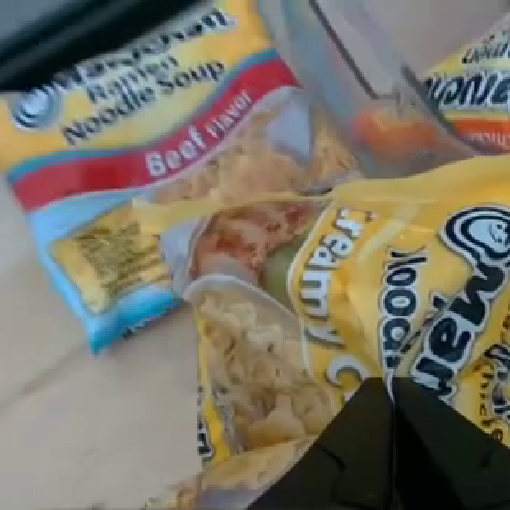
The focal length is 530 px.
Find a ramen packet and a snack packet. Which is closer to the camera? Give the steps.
Ramen packet: pixel (176, 120), depth ≈ 21.4 cm
Snack packet: pixel (356, 282), depth ≈ 11.1 cm
Depths: 11.1 < 21.4
Closer to the camera: snack packet
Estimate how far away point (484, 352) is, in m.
0.114
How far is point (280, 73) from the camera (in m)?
0.228
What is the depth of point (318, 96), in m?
0.251
